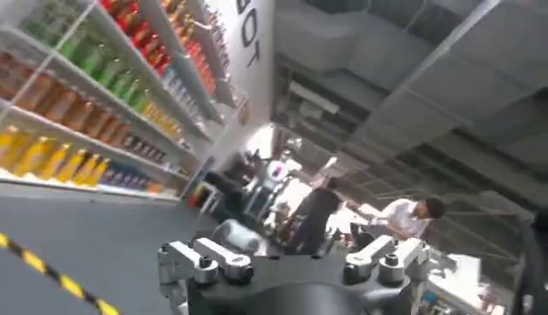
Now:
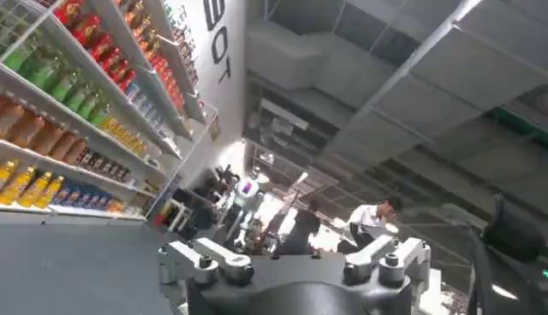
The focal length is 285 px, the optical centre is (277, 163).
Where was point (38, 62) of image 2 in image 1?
[86, 49]
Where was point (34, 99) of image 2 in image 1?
[83, 86]
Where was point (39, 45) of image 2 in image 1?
[87, 34]
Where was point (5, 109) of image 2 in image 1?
[60, 96]
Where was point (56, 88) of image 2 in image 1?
[102, 75]
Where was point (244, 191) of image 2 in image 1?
[273, 175]
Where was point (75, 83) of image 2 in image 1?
[118, 69]
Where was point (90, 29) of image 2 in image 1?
[130, 16]
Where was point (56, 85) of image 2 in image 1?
[101, 71]
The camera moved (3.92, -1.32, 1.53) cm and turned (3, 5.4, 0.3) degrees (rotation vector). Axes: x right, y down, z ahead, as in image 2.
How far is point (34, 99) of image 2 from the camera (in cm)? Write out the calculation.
In image 1: (83, 86)
Lens distortion: small
Corrected for the turn = (83, 86) rotated by (-3, -5.4, -0.3) degrees = (43, 98)
Shift in x = 43 − 34 = 9 px, too small to triangulate
Estimated depth ≈ 148.5 cm
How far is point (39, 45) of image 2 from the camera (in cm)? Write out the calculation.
In image 1: (87, 34)
Lens distortion: small
Corrected for the turn = (87, 34) rotated by (-3, -5.4, -0.3) degrees = (50, 44)
Shift in x = 50 − 39 = 11 px
Pixels from centre = 50 − 277 = -227 px
Depth = (focal length × move right − pixels from centre × move ahead) ÷ shift = (285 × 3.92 − (-227) × 1.53) ÷ 11 = (1117.2 − (-347.31)) ÷ 11 = 1464.51 ÷ 11 = 133.1 cm
